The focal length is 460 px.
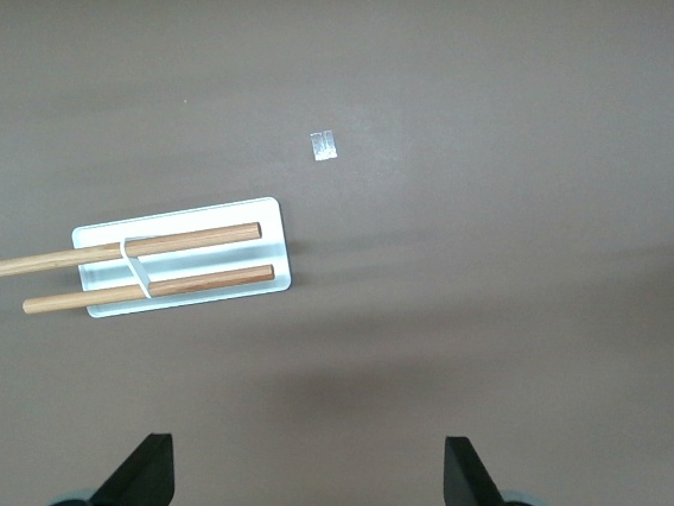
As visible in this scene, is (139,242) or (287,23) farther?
(287,23)

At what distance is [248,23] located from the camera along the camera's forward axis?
51.3cm

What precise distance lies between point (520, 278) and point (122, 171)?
0.468 metres

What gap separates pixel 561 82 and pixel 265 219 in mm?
359

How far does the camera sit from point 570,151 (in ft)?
1.669

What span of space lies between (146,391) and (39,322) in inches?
5.91

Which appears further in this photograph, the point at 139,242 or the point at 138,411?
the point at 138,411

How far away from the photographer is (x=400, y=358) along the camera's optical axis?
527 mm

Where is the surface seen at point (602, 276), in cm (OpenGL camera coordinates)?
(30.0, -2.6, -51.5)

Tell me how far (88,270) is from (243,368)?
0.211 meters

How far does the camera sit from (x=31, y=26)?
20.53 inches

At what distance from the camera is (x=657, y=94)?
0.503m

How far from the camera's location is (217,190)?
0.524 metres

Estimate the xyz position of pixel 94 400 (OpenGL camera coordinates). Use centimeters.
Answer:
(-29.1, -17.7, -54.2)

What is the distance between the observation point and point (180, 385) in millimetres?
538

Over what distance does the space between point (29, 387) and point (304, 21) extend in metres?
0.534

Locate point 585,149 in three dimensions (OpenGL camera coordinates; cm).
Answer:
(27.5, 11.4, -50.8)

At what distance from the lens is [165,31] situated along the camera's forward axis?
51.7 cm

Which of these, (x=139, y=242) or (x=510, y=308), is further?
(x=510, y=308)

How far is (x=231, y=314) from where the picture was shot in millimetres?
531

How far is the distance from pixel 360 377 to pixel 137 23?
1.542 ft
